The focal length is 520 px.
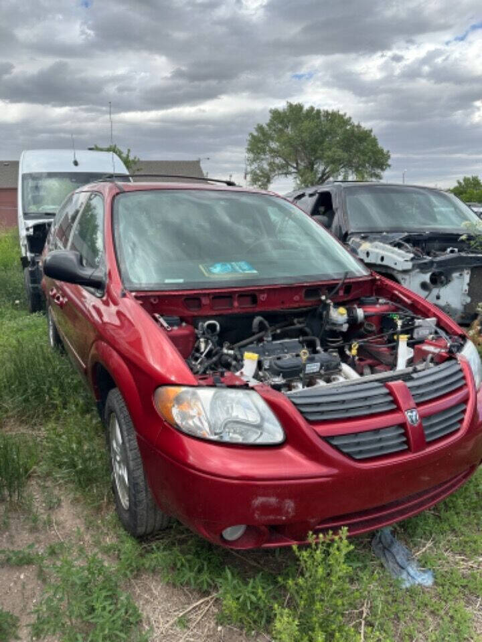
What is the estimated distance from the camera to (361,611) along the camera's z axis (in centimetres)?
218

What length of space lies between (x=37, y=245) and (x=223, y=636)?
6.39 metres

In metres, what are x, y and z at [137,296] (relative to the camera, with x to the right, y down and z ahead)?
(-0.53, -0.13, 2.67)

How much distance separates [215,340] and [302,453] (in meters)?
0.99

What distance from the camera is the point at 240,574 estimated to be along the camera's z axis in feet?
7.82

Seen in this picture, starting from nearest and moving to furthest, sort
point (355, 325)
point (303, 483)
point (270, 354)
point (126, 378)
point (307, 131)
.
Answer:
point (303, 483), point (126, 378), point (270, 354), point (355, 325), point (307, 131)

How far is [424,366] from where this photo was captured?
2594 mm

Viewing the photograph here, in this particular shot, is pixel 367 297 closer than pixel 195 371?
No

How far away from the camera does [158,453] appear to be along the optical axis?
2100 millimetres

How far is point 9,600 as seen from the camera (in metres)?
2.24

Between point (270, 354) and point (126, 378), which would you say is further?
point (270, 354)

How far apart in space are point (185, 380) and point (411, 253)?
3.72 m

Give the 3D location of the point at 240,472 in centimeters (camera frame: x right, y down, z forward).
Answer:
(0, 56, 192)

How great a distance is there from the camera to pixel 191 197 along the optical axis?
3.54 m

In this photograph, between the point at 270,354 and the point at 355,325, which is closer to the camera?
the point at 270,354

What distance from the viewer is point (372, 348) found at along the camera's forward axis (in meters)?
3.02

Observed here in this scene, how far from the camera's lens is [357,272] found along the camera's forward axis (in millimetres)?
3434

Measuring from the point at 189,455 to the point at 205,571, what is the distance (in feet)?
2.30

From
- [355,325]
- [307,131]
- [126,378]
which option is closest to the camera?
[126,378]

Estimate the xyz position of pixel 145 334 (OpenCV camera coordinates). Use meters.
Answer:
(-0.43, 0.06, 2.33)

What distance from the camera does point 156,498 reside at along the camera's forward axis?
2236 mm

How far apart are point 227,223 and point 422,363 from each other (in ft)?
5.17

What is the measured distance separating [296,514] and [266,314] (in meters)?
1.40
